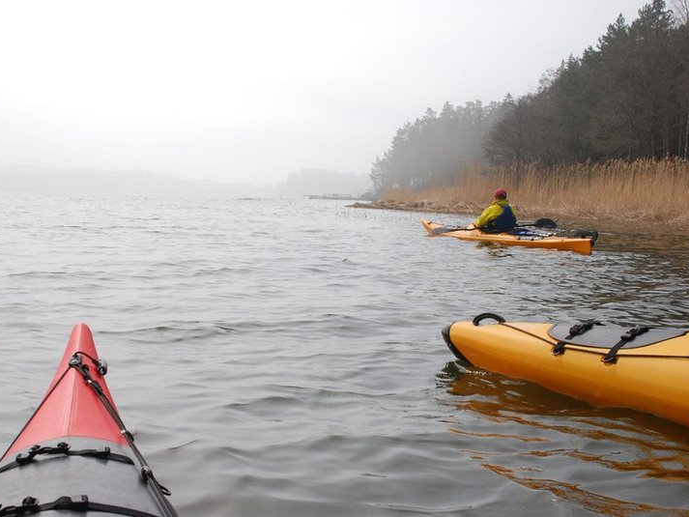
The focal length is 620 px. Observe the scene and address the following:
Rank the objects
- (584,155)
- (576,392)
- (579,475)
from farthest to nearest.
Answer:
1. (584,155)
2. (576,392)
3. (579,475)

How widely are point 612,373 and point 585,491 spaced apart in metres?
1.15

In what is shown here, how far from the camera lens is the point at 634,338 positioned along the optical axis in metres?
3.77

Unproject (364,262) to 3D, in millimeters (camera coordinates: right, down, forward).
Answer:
(359, 68, 10978)

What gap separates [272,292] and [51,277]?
3.15 meters

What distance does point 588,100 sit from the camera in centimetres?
3530

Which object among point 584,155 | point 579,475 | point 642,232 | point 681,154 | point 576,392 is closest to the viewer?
point 579,475

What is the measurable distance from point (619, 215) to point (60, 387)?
18009 mm

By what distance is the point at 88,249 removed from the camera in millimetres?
12012

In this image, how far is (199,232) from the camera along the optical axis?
58.2 ft

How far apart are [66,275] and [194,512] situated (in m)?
7.03

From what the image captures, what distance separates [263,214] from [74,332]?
27527 mm

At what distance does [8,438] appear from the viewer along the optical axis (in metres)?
3.11

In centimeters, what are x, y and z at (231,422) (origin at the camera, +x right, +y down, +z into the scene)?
(-62, 90, 341)

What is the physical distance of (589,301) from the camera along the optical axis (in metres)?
6.99

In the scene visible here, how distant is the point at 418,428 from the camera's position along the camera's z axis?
133 inches

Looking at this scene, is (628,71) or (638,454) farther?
(628,71)

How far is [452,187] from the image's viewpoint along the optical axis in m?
32.1

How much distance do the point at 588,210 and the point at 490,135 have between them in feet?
68.3

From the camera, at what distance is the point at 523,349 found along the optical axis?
413 centimetres

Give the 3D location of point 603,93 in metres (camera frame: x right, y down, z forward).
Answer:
(13.07, -8.34, 31.33)

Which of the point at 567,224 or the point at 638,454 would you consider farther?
the point at 567,224

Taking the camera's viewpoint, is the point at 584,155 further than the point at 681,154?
Yes
